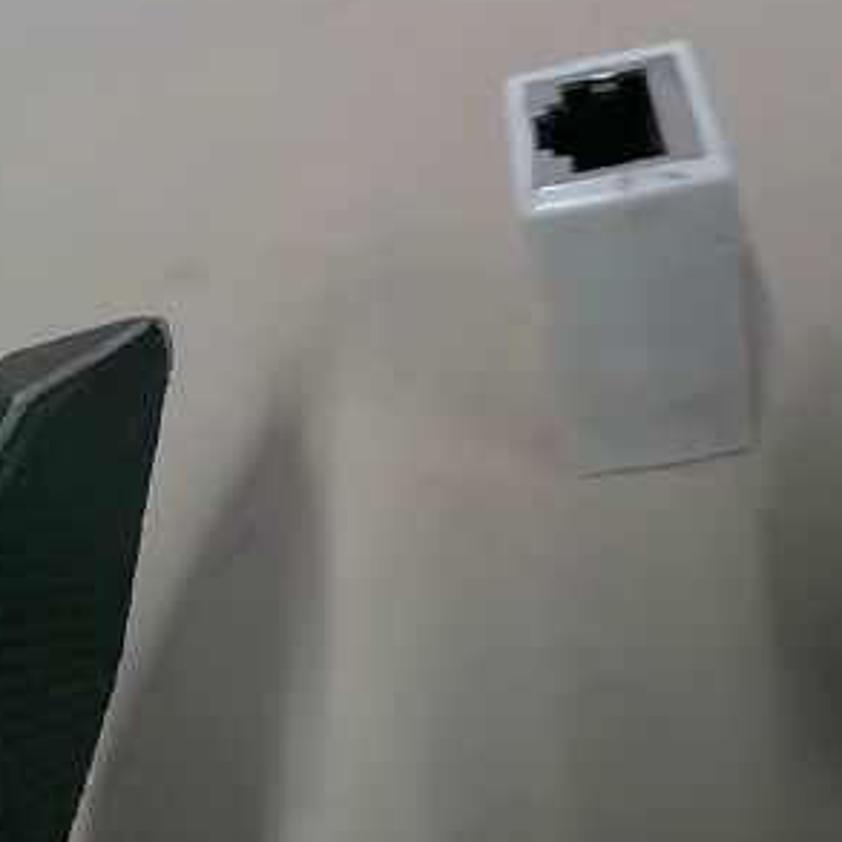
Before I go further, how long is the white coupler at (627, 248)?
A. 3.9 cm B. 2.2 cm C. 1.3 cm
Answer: A
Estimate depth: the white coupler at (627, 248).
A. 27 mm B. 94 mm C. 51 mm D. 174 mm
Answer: B
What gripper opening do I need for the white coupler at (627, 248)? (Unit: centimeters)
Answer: 1.7 cm
